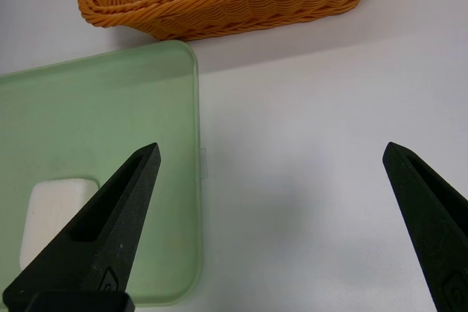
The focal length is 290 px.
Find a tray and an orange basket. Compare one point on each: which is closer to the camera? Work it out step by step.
Tray: pixel (53, 121), depth ≈ 34.0 cm
Orange basket: pixel (198, 25), depth ≈ 29.7 cm
Compare the depths: 29.7 < 34.0
Answer: orange basket
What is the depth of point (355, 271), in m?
0.236
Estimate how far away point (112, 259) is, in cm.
7.7
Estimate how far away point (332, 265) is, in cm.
24.1
